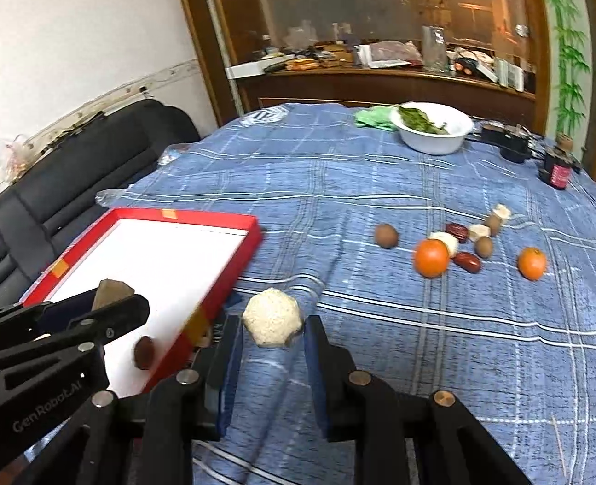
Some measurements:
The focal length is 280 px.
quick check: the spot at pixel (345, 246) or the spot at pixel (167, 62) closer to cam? The spot at pixel (345, 246).
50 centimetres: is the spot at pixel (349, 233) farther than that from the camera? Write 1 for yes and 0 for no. 0
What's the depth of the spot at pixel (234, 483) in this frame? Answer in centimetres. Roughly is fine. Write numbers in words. Twelve centimetres.
